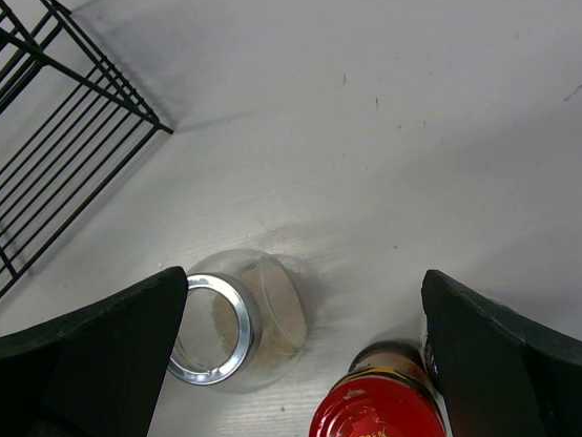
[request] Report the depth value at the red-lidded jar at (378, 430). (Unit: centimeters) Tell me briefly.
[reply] That's 19 centimetres.
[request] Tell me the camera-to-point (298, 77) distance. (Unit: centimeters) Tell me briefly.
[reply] It's about 36 centimetres away.
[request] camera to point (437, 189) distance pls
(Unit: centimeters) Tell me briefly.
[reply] Somewhere near 32 centimetres.
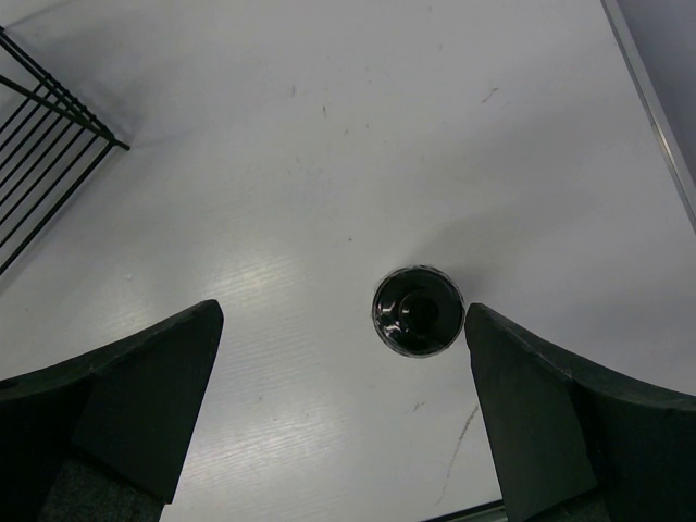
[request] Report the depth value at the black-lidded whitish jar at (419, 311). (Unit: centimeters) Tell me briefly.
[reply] That's 26 centimetres.
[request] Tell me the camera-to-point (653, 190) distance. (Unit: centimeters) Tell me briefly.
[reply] It's about 36 centimetres away.
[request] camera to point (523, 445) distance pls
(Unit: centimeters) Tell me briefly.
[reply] Somewhere near 9 centimetres.
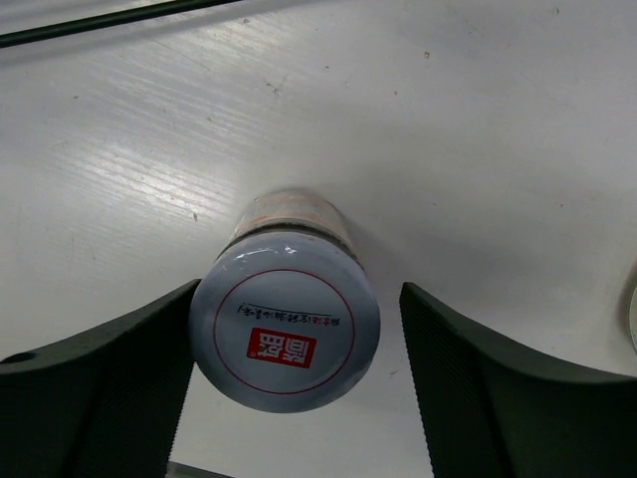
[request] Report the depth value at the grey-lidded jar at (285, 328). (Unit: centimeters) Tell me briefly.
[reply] That's 12 centimetres.
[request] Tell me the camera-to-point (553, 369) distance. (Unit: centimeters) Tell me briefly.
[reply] It's about 7 centimetres away.
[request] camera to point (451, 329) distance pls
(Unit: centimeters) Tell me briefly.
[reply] Somewhere near 10 centimetres.
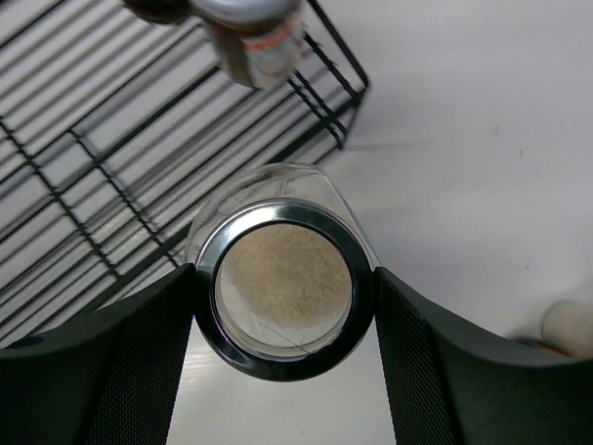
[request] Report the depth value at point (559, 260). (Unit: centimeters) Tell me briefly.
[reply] That's 40 centimetres.
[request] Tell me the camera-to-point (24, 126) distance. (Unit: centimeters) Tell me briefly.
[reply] It's about 41 centimetres away.
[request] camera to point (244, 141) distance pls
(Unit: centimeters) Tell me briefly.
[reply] Somewhere near 40 centimetres.
